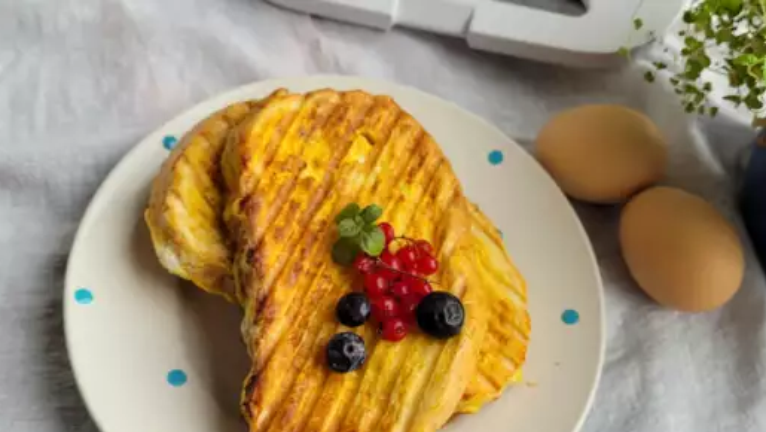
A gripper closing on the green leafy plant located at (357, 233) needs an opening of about 20 millimetres.
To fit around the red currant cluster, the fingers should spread 30 millimetres.
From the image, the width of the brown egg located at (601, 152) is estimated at 42 millimetres.
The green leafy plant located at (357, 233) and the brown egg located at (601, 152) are 133 millimetres apart.
